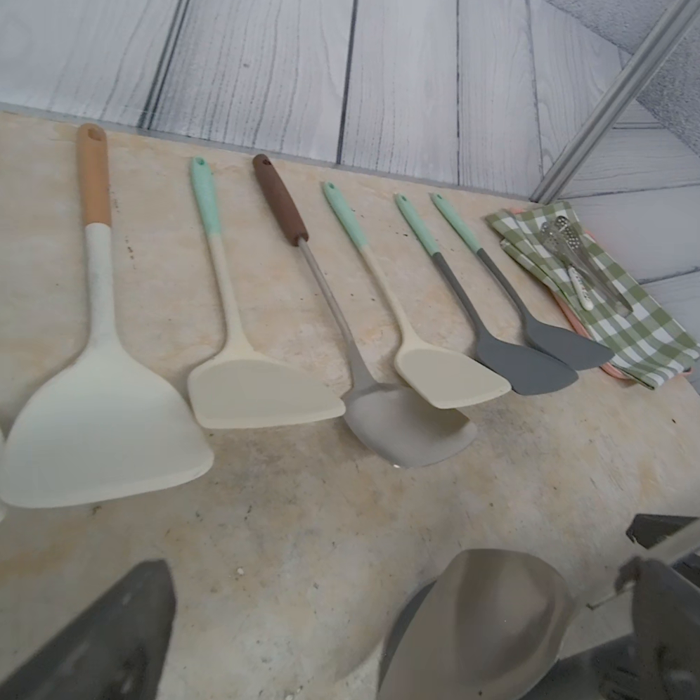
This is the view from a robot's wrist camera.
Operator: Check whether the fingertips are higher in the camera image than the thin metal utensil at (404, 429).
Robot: No.
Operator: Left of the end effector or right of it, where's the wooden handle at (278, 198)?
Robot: For the wooden handle at (278, 198), it's left.
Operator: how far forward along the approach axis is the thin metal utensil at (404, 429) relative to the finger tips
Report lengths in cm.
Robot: 21.1 cm from the fingertips.
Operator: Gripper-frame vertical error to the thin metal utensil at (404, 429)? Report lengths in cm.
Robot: Go 14.6 cm down.
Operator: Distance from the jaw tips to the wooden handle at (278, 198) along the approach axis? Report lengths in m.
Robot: Roughly 0.401 m.
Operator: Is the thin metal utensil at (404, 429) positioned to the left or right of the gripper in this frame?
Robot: Right!
